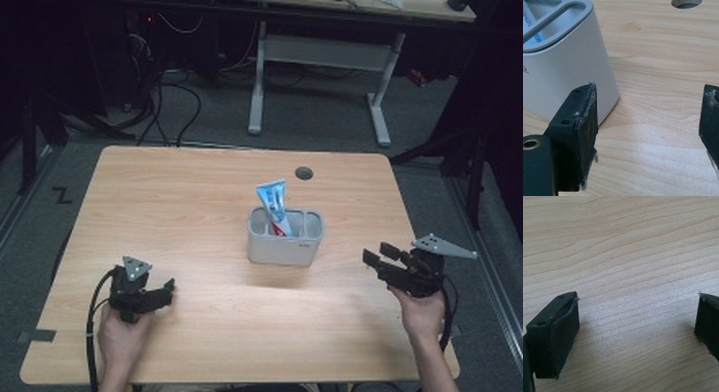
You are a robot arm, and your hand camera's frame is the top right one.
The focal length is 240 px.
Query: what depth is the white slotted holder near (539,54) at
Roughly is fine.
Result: 17 cm
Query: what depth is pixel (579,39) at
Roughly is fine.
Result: 18 cm
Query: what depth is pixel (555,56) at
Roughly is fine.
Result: 17 cm
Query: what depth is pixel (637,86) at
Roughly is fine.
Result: 28 cm
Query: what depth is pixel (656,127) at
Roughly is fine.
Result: 23 cm
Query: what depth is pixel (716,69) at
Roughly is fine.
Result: 27 cm
